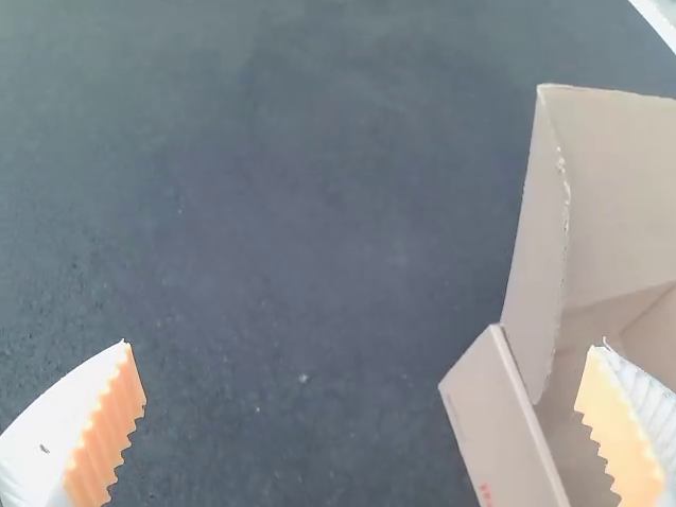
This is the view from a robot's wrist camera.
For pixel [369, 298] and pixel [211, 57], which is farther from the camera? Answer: Pixel [211, 57].
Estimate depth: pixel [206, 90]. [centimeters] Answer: Approximately 48.3 centimeters.
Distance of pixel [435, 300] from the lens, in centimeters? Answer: Approximately 40.9 centimeters.
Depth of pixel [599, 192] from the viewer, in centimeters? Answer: Approximately 28.3 centimeters.
